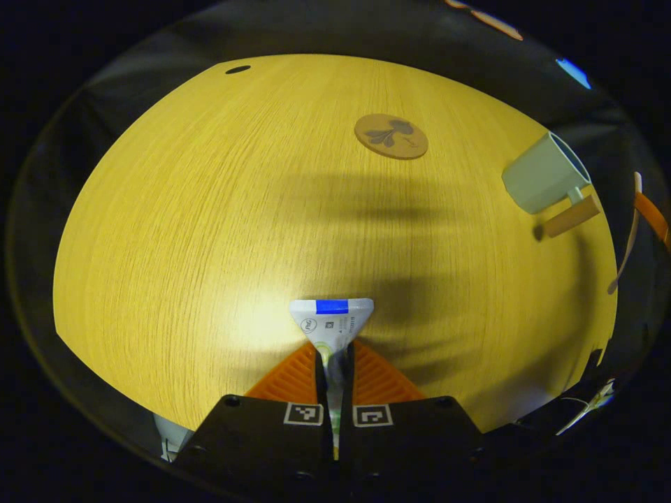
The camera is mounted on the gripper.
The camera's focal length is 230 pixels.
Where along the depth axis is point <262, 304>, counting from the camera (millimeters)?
About 141 mm.

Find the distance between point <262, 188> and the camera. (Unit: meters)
About 0.167 m.

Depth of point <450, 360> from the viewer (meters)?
About 0.139 m.

